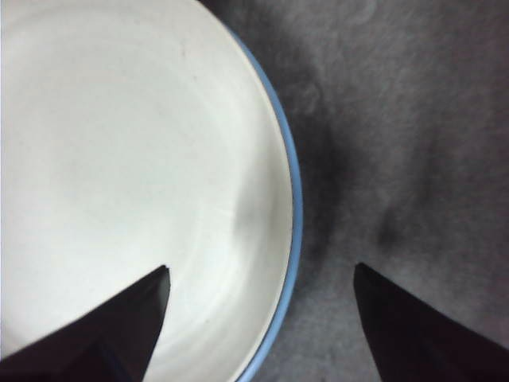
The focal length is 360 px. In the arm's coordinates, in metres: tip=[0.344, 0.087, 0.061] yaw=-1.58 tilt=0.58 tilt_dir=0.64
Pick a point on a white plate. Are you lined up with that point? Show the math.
White plate: pixel (149, 158)
Going straight down, the gripper lands at: (275, 271)
Error right in the image ~ -0.068 m
Error up in the image ~ 0.048 m
Image right, in the arm's axes = (cos(yaw), sin(yaw)) = (cos(-1.58), sin(-1.58)) = (-0.009, -1.000)
Image up, in the arm's axes = (-sin(yaw), cos(yaw)) = (1.000, -0.009)
Move = error right * image right + error up * image up = -0.068 * (-0.009, -1.000) + 0.048 * (1.000, -0.009) = (0.049, 0.068) m
Goal = tip + move = (0.344, 0.087) + (0.049, 0.068) = (0.393, 0.155) m
Distance to move = sqrt(0.049**2 + 0.068**2) = 0.084 m
Lined up (within 0.02 m)? 0.084 >= 0.02, so no
